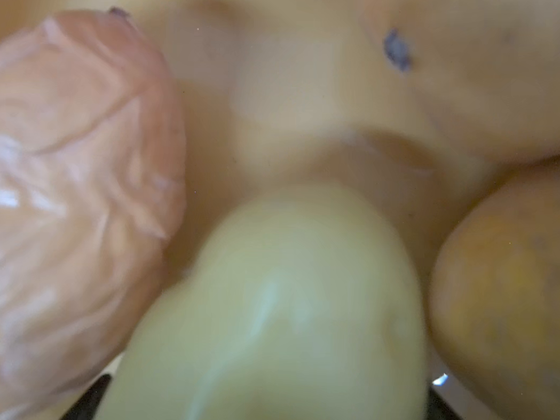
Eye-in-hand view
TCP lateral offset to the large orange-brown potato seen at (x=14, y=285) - Left: 4.4 cm.
